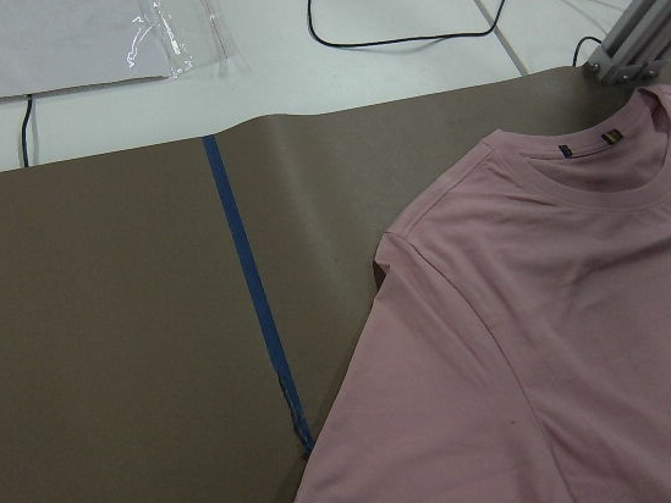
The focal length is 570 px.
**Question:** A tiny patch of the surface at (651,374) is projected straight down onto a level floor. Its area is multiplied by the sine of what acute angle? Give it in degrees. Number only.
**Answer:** 88

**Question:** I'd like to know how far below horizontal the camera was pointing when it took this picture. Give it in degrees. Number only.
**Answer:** 61

